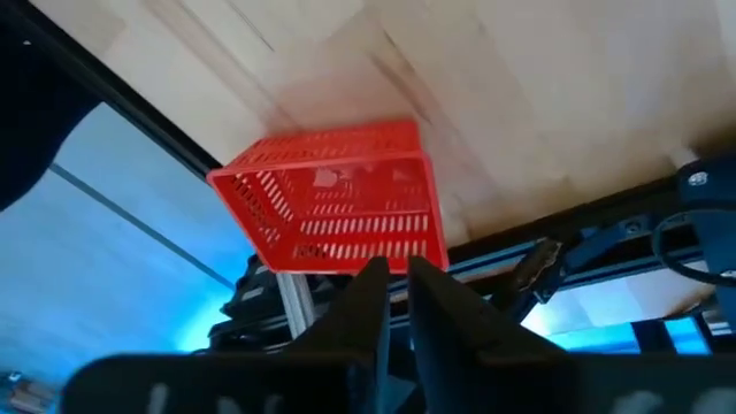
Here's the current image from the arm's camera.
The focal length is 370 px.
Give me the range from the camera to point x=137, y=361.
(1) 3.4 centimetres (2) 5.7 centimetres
(1)
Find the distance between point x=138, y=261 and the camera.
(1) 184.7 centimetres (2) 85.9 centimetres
(1)
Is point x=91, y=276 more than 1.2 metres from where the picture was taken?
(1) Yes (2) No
(1)
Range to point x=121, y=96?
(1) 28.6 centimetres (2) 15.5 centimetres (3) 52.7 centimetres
(1)
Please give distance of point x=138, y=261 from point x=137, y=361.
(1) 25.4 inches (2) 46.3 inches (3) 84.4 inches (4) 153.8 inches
(3)
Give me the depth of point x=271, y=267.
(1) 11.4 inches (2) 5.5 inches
(1)
